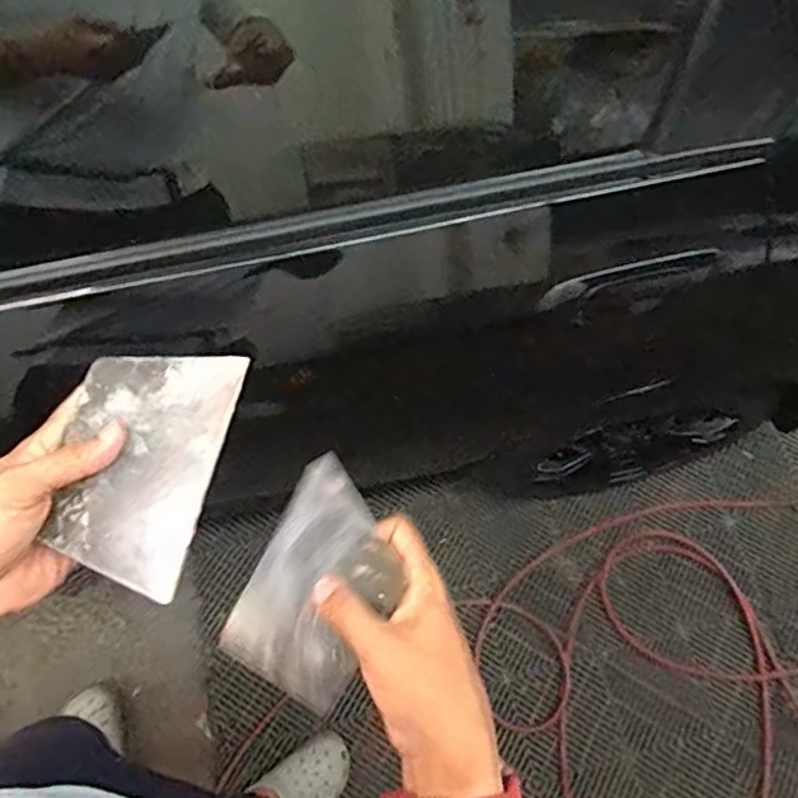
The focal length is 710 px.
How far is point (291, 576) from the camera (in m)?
0.454
